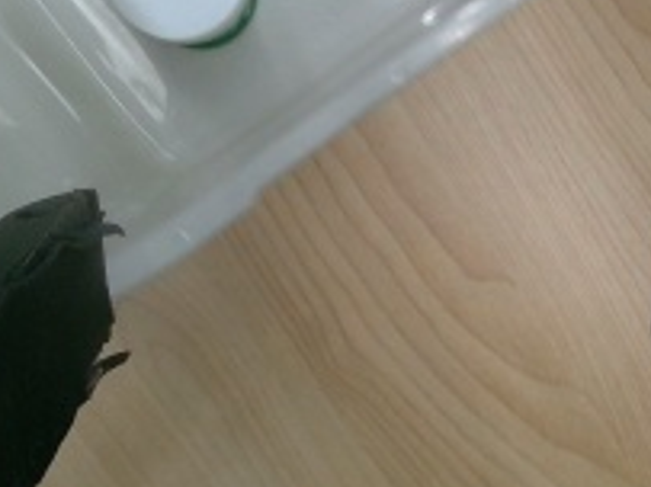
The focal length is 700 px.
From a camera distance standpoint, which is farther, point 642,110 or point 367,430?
point 367,430

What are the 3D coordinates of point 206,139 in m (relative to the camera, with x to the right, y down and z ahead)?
(-0.043, -0.038, 0.251)

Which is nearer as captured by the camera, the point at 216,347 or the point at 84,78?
the point at 84,78

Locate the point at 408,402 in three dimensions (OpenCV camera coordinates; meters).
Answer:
(0.033, 0.062, 0.280)

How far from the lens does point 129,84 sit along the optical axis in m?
0.247

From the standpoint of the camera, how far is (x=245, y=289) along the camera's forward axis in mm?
268

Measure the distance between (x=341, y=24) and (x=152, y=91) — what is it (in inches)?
2.84

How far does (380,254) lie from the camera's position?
0.266 metres

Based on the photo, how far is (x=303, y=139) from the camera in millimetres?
132

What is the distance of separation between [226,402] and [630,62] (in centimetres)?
20.0

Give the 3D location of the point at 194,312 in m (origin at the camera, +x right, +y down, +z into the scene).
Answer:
(-0.050, 0.026, 0.269)

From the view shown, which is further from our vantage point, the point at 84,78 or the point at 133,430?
the point at 133,430

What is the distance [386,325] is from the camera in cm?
27.3

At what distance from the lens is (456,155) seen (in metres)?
0.258

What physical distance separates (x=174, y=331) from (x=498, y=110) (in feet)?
0.486

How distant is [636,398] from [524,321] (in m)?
0.057

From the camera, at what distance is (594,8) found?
0.247m

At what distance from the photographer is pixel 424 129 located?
0.256 m

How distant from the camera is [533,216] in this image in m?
0.264

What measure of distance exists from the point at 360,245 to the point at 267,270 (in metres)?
0.036

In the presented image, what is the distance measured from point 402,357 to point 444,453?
4.4 cm
